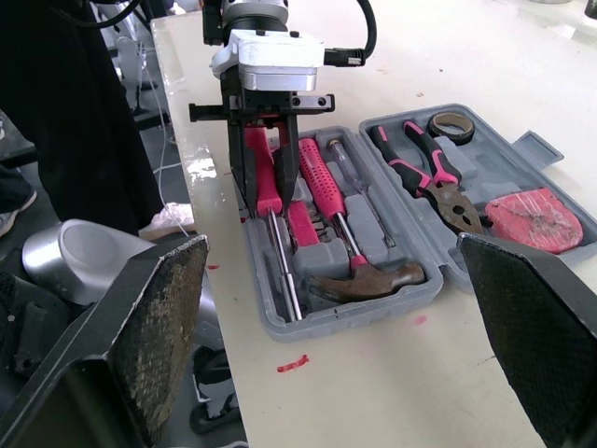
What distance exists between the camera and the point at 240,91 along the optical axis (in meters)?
0.240

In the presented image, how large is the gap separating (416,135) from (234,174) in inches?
7.25

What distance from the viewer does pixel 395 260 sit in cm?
25.9

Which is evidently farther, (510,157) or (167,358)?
(510,157)

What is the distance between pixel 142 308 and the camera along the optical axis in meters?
0.064

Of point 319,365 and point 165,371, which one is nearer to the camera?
point 165,371

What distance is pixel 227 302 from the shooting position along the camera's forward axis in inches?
9.98

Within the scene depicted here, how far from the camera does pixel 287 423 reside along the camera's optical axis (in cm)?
20.1

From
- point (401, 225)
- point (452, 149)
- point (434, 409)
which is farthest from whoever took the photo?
point (452, 149)

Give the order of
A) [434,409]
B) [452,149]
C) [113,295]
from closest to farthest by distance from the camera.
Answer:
[113,295]
[434,409]
[452,149]

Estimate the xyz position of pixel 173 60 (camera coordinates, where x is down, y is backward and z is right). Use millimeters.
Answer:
(-243, -543, -188)

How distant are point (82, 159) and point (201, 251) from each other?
0.920 m

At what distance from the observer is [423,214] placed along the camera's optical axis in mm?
278

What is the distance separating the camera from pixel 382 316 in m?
0.232

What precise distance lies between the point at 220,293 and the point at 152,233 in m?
0.932

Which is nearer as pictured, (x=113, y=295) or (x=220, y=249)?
(x=113, y=295)

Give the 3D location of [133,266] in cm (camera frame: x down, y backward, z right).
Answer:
(0.9, -7.1, -3.2)

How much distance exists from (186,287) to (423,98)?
0.427 m

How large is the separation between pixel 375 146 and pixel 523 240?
0.153m

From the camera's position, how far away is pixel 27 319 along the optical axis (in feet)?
0.944

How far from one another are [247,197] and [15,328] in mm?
205

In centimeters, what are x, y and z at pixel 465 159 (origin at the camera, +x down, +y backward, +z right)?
(-5.6, -32.2, 14.6)

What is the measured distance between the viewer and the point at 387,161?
1.083 feet
